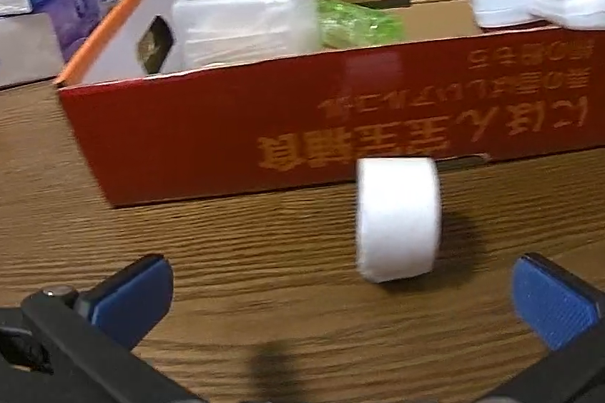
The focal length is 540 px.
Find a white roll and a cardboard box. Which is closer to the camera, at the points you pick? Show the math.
White roll: at (400, 196), depth ≈ 17.7 cm
Cardboard box: at (455, 90), depth ≈ 22.4 cm
Comparison: 17.7 < 22.4
Closer to the camera: white roll
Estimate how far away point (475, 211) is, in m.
0.227
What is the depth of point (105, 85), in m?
0.212
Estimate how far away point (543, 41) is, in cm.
21.2
